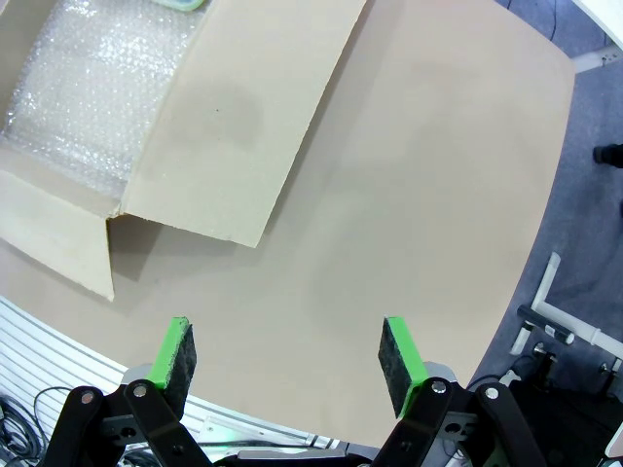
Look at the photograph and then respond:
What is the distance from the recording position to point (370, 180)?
35.5 cm

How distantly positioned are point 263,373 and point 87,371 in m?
0.381

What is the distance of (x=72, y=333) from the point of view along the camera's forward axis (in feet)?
1.179

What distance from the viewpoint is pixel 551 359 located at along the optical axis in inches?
48.68

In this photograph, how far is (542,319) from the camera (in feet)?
3.763

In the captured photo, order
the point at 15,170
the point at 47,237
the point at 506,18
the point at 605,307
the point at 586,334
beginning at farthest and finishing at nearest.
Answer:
the point at 605,307, the point at 586,334, the point at 506,18, the point at 47,237, the point at 15,170

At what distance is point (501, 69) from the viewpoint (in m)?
0.347

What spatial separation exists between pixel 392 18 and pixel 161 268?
1.233 feet

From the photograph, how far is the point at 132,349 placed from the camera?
1.204ft

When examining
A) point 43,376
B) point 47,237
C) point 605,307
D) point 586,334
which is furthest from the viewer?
point 605,307

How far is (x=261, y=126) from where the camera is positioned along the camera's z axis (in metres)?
0.289

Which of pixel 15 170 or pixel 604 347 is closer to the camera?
pixel 15 170

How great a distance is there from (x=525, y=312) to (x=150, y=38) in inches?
59.39

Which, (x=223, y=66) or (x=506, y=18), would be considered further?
(x=506, y=18)

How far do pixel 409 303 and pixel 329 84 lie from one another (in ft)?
0.823

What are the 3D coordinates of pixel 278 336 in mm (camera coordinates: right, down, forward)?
(-36, 104, 375)

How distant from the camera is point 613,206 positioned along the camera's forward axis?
1.255 m

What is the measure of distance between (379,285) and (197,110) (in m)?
0.252

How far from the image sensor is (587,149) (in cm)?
120.3

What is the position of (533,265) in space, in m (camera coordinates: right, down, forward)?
(0.919, 0.099, 1.255)

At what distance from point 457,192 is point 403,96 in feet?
0.391

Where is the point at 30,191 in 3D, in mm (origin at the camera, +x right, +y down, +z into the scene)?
(-244, -44, 234)

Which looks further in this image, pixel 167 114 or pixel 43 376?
pixel 43 376
